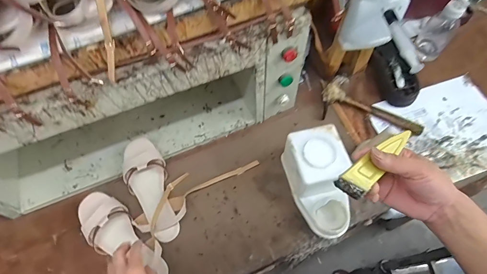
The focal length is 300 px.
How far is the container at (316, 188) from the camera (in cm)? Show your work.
Edge pixels: (305, 129), (340, 236)
Real span parallel to the image plane ≈ 22.3 cm
Span in the image = √((340 − 305)² + (236 − 129)²) = 113 px
Distance = focal length × real span / span in the image = 300 × 22.3 / 113 = 59.2 cm
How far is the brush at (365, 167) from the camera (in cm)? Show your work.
Edge pixels: (344, 192), (411, 132)
Real span parallel to the image plane ≈ 10.9 cm
Span in the image = √((411 − 344)² + (192 − 132)²) = 90 px
Distance = focal length × real span / span in the image = 300 × 10.9 / 90 = 36.3 cm
